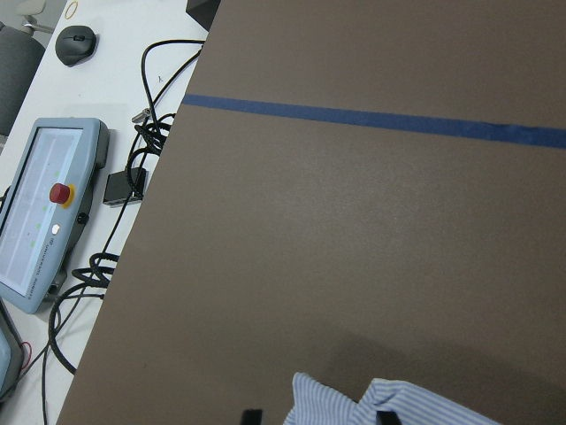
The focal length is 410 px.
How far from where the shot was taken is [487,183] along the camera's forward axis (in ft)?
0.691

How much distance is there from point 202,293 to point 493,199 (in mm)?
200

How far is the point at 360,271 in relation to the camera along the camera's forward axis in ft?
0.772

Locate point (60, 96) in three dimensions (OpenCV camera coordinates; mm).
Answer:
(-430, -221, 785)

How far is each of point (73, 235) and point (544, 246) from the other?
58.2 cm

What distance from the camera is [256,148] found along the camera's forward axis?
30.9cm

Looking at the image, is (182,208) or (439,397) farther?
(182,208)

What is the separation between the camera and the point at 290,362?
0.798ft

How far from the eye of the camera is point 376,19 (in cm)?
28.1

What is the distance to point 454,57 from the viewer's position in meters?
0.241

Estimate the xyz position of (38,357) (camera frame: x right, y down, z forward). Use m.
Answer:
(-0.335, 0.199, 0.555)

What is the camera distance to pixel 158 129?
0.458 m

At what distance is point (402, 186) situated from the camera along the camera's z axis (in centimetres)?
23.6

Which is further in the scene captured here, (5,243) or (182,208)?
(5,243)

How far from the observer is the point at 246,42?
1.158 feet

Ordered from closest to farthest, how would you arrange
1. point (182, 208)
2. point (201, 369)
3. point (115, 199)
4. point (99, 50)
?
point (201, 369) → point (182, 208) → point (115, 199) → point (99, 50)

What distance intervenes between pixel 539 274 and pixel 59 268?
0.581 metres

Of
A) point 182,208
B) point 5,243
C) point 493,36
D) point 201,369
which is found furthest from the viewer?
point 5,243

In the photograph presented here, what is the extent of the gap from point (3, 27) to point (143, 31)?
4.213 feet

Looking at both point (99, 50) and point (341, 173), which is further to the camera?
point (99, 50)

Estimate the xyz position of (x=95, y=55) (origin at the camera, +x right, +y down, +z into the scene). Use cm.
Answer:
(-34.8, -28.7, 75.2)

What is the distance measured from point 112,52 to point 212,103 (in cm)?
46.9

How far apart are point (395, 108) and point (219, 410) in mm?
221
